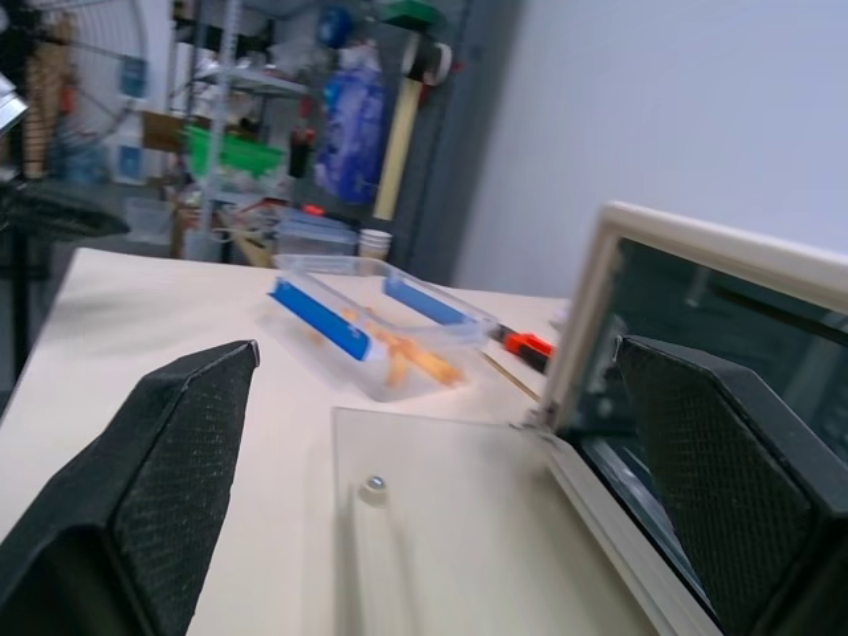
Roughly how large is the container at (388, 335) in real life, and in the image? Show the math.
True size ≈ 21.7 cm
Opposite edges: (277, 281), (479, 379)
Apparent size = √((479 - 277)² + (379 - 281)²) = 225 px
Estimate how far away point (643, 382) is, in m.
0.093
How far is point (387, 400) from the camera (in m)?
0.431
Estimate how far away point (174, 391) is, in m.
0.071
